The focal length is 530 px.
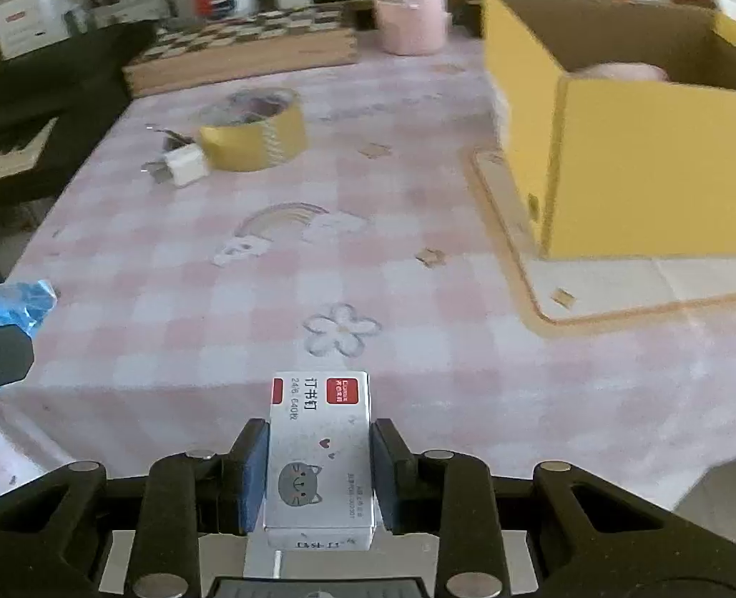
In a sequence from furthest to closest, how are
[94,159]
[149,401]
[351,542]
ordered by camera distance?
[94,159] → [149,401] → [351,542]

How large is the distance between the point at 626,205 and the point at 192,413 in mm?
274

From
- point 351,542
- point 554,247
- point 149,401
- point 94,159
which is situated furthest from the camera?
point 94,159

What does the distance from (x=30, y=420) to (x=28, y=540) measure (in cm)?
30.0

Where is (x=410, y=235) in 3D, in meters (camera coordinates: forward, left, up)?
(0.340, -0.027, 0.040)

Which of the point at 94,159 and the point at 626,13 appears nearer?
the point at 626,13

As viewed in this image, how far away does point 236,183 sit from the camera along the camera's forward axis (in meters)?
0.408

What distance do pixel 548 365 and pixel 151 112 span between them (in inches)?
19.77

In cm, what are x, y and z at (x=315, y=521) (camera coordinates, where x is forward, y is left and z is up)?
(12.0, 1.2, -5.3)

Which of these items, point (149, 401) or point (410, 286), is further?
point (410, 286)

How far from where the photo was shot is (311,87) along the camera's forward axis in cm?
53.7

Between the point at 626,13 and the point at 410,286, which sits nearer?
the point at 410,286

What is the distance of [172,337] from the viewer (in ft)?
0.961

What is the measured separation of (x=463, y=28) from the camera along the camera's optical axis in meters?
0.657

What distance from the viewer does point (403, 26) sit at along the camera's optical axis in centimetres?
56.3

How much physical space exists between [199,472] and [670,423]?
12.49 inches

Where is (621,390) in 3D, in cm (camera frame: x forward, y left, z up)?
(27.5, -14.4, -5.0)

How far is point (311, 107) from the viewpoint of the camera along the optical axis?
1.639 ft

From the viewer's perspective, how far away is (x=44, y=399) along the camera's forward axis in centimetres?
27.9

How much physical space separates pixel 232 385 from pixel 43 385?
0.122m

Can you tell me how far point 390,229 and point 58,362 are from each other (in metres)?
0.227

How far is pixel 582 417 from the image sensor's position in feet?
0.956

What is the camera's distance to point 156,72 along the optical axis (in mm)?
570
